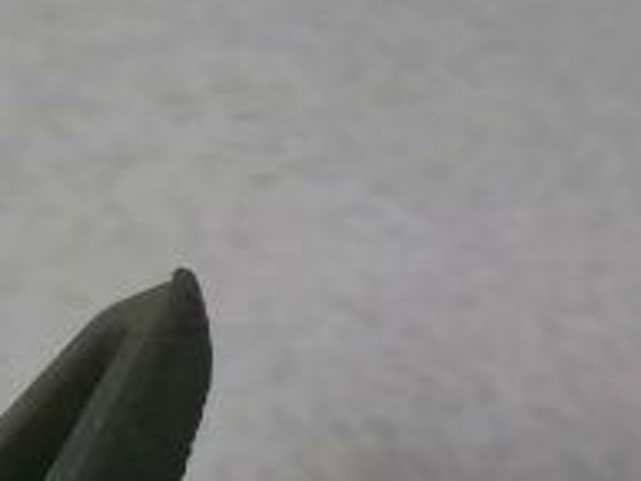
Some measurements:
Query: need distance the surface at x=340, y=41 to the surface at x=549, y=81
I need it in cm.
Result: 9.4 cm
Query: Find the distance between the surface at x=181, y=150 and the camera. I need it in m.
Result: 0.462 m
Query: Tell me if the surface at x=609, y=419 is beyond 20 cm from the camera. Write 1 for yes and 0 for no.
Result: 1
